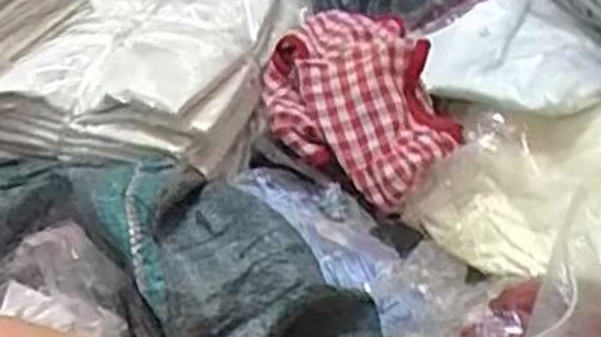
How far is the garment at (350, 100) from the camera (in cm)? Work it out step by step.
Edge pixels: (288, 32), (435, 162)
Actual span ≈ 16.9 cm
Apparent span = √((435 − 288)² + (162 − 32)²) = 196 px
Focal length ≈ 870 px
Depth = focal length × actual span / apparent span = 870 × 16.9 / 196 = 75.0 cm
